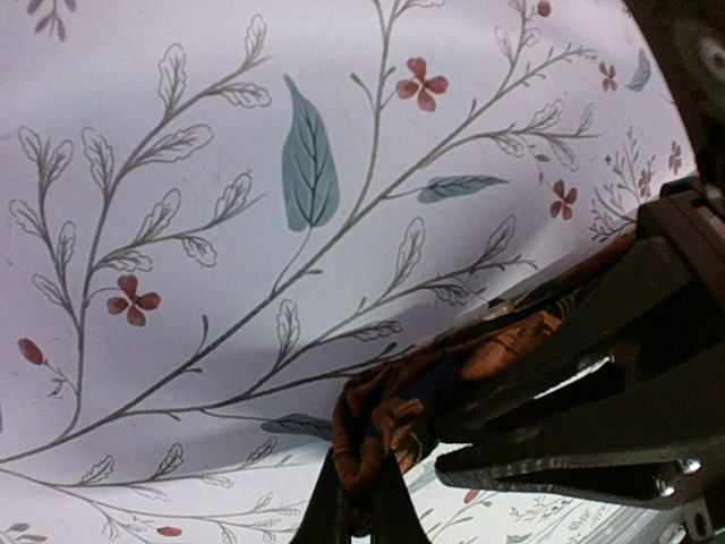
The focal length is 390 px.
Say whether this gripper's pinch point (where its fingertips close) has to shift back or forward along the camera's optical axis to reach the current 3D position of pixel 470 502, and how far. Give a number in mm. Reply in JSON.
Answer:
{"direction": "forward", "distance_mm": 45}

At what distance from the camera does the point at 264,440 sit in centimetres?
9.8

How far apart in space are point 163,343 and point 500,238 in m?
0.096

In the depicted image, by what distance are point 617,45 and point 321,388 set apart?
6.41 inches

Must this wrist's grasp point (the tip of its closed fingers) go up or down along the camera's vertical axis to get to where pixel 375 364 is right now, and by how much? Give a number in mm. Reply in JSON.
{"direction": "up", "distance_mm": 25}

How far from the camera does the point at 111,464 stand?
0.084 m

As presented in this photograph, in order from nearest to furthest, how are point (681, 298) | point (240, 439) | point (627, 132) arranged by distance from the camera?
point (681, 298) → point (240, 439) → point (627, 132)

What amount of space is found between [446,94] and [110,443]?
0.427ft

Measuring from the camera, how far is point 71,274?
0.234ft

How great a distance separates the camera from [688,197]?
7.9 cm

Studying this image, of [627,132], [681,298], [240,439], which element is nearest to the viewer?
[681,298]

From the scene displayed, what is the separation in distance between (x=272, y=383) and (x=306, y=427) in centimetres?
1.8

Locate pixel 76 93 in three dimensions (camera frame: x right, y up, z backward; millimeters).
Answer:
(-61, 38, -63)

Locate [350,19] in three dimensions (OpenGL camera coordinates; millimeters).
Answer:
(-2, 59, -79)

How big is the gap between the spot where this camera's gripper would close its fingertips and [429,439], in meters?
0.020

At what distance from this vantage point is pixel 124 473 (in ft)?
0.281

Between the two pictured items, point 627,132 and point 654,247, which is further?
point 627,132

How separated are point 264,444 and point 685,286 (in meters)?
0.115

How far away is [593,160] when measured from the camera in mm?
117

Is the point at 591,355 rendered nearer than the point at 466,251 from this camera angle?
Yes

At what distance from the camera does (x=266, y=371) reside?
0.307 feet

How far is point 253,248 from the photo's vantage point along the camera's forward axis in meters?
0.085

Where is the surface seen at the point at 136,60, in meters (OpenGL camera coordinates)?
(-0.048, 0.044, -0.066)

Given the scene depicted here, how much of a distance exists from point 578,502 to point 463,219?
21.1 cm

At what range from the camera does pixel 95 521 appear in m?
0.085

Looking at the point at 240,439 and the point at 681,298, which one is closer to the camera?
the point at 681,298

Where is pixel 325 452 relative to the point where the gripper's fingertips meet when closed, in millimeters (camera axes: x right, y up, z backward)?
(-10, -4, -12)
